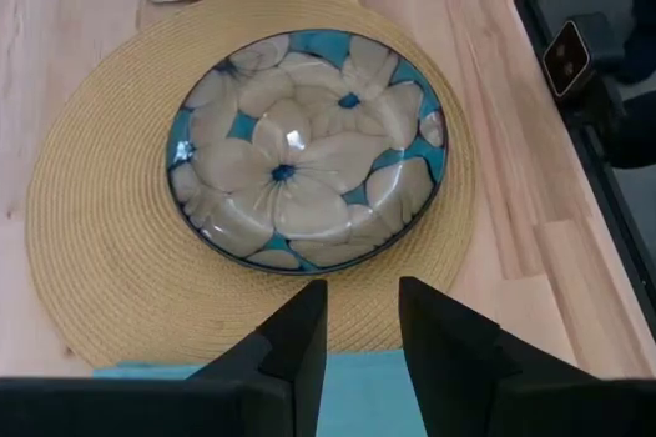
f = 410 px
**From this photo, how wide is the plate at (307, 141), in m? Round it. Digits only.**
0.21

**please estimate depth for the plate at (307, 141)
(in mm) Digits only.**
324

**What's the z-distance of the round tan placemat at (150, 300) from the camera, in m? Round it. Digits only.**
0.30

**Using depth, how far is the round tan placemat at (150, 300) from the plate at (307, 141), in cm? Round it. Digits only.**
17

